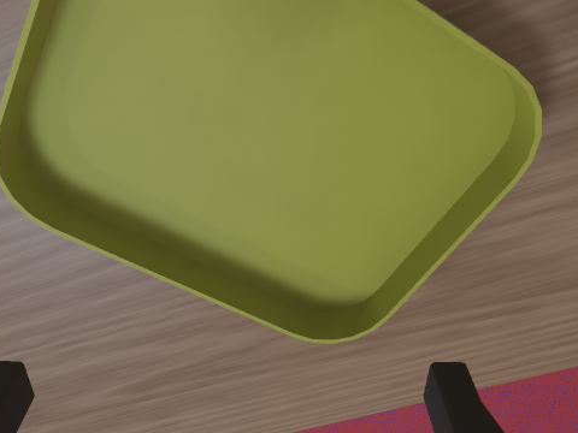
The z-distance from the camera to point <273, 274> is 10.5 in.
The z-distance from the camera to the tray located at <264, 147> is 9.0 in.
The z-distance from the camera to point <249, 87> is 8.5 in.
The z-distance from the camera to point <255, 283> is 10.7 in.
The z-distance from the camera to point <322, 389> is 12.6 in.
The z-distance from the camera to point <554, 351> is 11.9 in.
